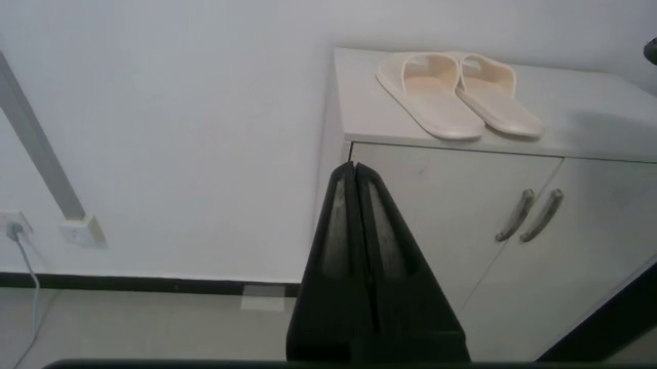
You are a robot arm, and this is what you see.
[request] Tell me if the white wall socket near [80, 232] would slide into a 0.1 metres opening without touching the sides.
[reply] Yep.
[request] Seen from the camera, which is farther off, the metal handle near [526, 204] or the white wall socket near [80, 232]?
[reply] The white wall socket.
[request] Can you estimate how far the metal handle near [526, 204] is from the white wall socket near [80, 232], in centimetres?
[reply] 80.1 centimetres.
